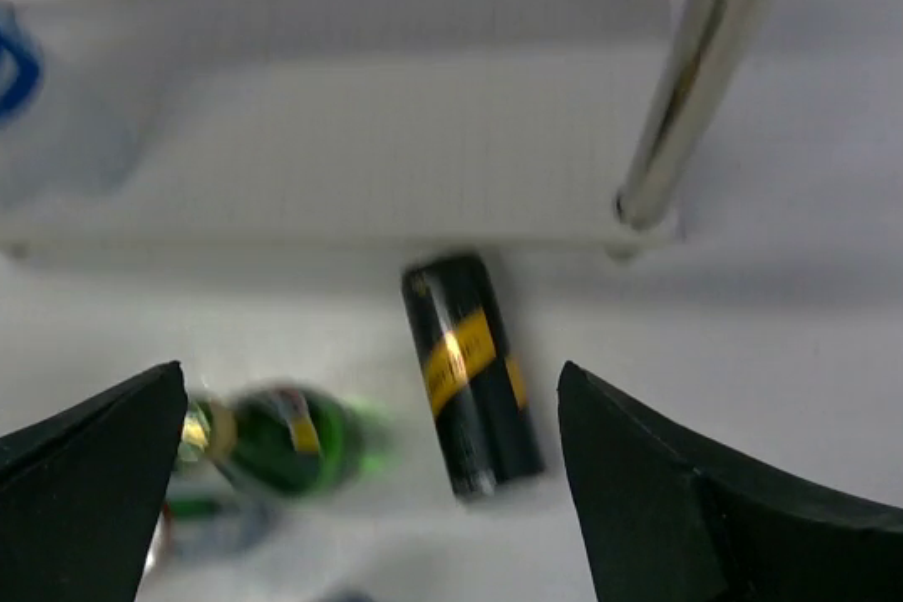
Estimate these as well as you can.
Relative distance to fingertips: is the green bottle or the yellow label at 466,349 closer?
The green bottle

